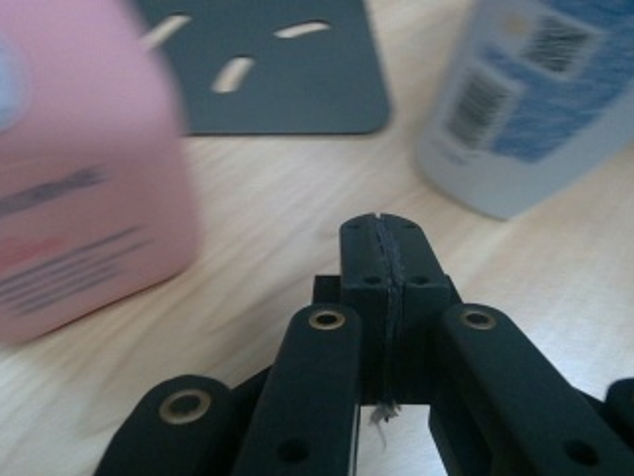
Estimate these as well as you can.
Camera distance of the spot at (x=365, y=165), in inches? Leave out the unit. 6.6
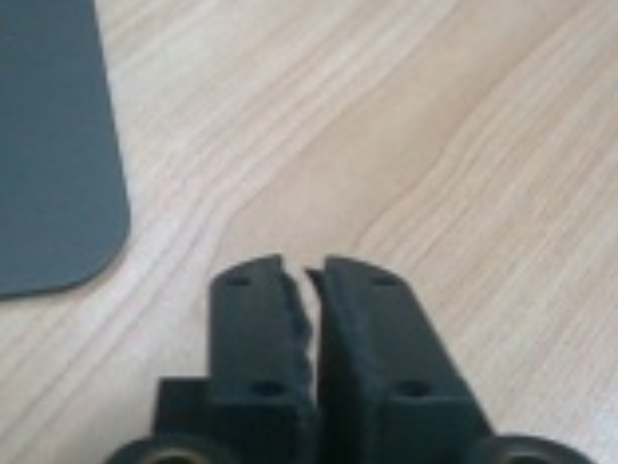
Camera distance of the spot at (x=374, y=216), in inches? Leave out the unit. 6.8
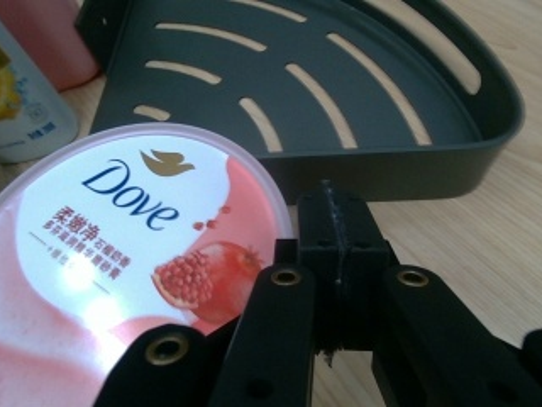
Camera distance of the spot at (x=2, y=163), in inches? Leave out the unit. 8.5
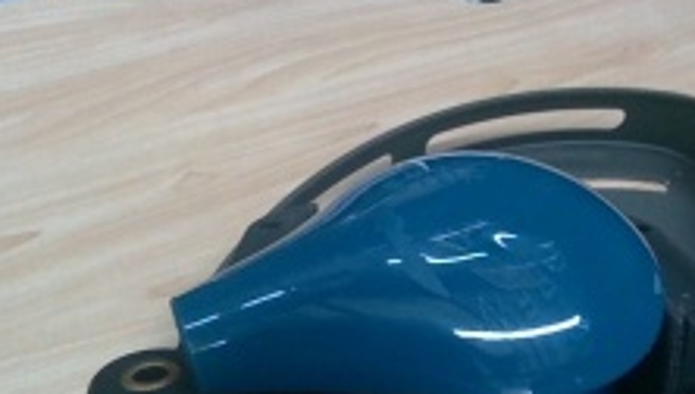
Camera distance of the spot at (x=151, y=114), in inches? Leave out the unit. 14.6
